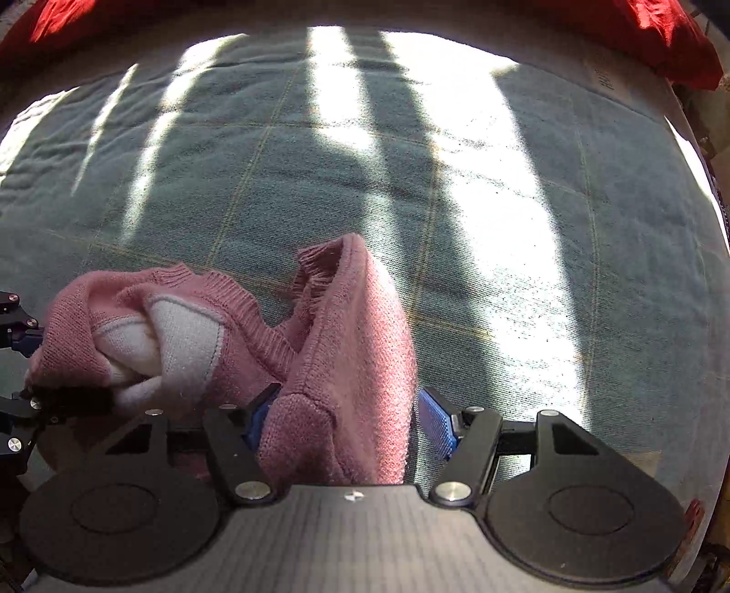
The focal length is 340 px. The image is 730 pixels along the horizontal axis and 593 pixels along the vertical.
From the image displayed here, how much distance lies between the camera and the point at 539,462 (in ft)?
0.20

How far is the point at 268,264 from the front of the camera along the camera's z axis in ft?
0.83

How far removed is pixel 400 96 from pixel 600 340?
29.1cm

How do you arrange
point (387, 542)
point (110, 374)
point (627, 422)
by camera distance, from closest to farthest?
point (387, 542)
point (110, 374)
point (627, 422)

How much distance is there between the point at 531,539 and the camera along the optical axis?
0.04 meters

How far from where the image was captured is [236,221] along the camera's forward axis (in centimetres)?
26.4

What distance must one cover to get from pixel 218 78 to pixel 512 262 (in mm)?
380

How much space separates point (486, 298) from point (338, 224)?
4.94 inches

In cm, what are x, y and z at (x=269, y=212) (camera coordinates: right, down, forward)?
(-6.9, -8.2, 26.3)

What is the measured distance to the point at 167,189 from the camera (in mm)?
278

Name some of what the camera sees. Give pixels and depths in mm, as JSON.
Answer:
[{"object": "green checked blanket", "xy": [456, 183], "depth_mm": 263}]

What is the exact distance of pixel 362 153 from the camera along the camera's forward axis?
27.0 cm

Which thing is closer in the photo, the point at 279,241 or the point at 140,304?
the point at 140,304

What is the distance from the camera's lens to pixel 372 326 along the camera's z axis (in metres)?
0.15

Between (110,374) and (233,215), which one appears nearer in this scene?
(110,374)

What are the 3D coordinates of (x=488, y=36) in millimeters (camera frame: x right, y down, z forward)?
(175, -362, 308)

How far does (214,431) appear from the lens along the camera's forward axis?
79mm

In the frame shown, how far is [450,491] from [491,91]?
1.235ft
